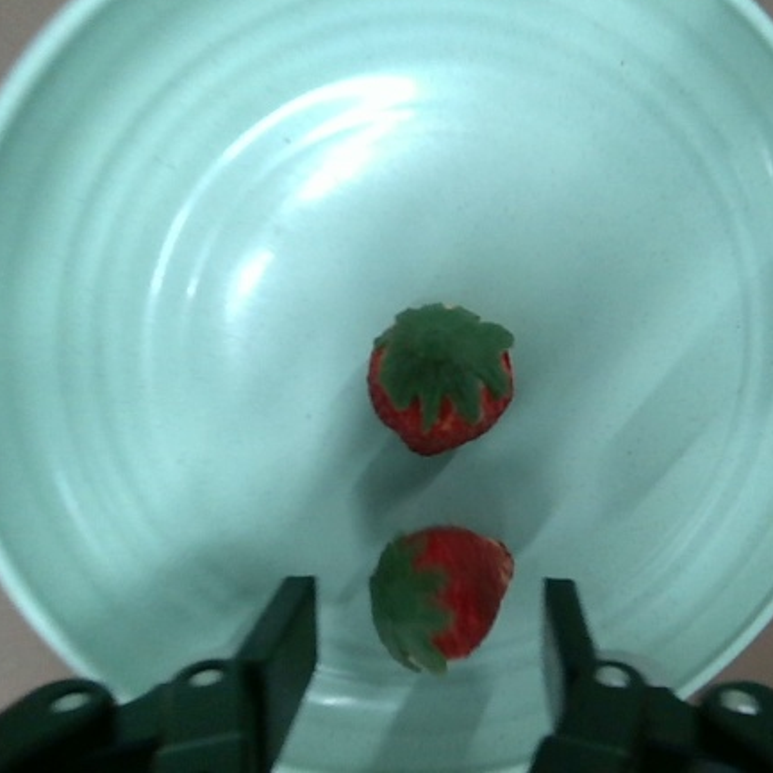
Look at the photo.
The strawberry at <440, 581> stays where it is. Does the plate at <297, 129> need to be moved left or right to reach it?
Right

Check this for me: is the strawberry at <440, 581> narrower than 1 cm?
No

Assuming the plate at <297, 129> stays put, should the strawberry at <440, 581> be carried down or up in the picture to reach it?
Up

